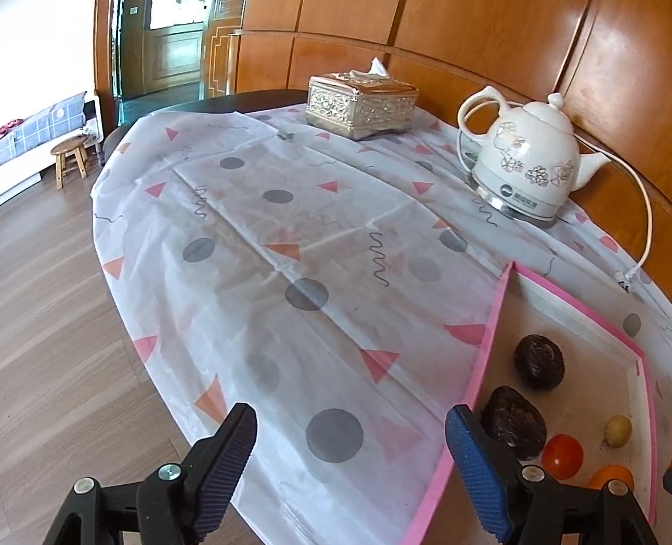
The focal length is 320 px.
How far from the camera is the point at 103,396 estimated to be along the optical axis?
0.575 metres

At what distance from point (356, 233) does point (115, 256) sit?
0.221 meters

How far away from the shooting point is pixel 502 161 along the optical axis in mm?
365

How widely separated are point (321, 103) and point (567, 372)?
19.40 inches

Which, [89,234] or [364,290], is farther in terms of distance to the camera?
[89,234]

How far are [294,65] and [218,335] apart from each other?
919 millimetres

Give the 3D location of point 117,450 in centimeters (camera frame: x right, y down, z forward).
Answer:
(-48.6, 36.0, 49.3)

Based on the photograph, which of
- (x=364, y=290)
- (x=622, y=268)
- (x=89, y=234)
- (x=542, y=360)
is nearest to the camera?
(x=542, y=360)

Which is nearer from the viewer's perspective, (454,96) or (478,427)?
(478,427)

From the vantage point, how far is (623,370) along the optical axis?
209mm

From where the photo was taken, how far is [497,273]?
27.7 centimetres

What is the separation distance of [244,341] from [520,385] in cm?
18.9

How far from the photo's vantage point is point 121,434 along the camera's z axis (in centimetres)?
52.2

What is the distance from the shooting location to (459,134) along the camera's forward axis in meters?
0.447

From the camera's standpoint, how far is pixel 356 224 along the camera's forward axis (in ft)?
0.969

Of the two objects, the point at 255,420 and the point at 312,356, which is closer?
the point at 255,420

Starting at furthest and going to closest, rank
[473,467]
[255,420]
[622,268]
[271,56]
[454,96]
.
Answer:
[271,56] > [454,96] > [622,268] > [255,420] > [473,467]

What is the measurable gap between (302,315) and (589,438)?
0.233 meters

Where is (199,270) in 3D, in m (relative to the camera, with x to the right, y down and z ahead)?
(-0.101, -0.004, 0.224)

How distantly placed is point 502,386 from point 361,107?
42.7 centimetres

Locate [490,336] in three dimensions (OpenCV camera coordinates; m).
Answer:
(0.097, 0.038, 0.181)

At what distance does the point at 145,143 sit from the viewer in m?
0.352

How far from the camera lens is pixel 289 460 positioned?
142mm
